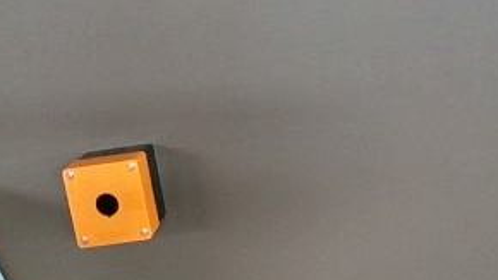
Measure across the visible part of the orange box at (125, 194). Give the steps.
Real span ~ 8.5 cm
Opposite edges: (69, 204), (160, 189)
Span in the image = sqrt((160 - 69)**2 + (204 - 189)**2) = 92 px
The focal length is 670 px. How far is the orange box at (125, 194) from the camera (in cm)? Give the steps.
Depth = focal length * real span / span in the image = 670 * 8.5 / 92 = 61.9 cm
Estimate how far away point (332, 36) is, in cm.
64.7
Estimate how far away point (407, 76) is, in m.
0.650
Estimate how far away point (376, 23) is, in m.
0.643
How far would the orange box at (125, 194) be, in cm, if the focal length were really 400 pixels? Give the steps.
Depth = focal length * real span / span in the image = 400 * 8.5 / 92 = 37.0 cm
